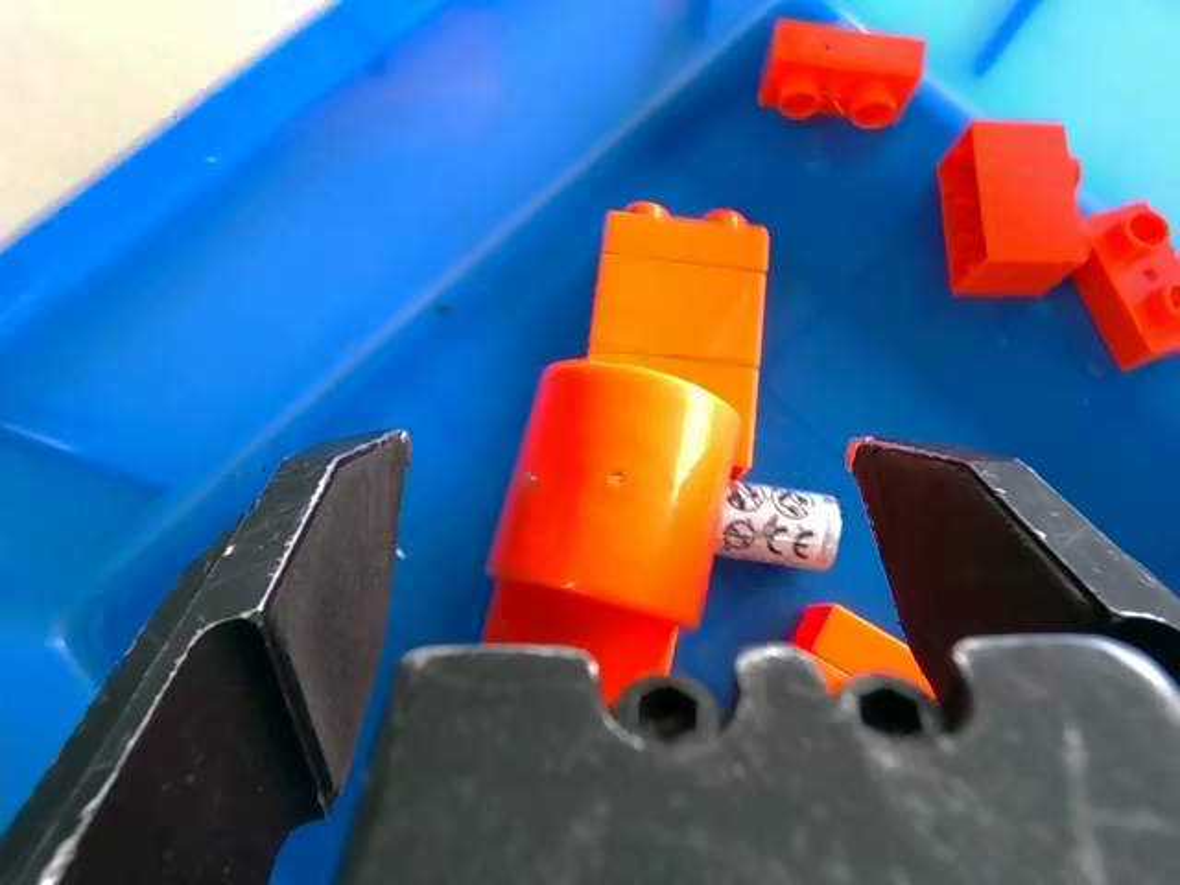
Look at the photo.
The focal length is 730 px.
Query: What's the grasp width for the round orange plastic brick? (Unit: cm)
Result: 2.9
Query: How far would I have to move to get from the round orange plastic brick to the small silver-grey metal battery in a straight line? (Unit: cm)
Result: 4.3
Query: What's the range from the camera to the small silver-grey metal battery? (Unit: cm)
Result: 12.5
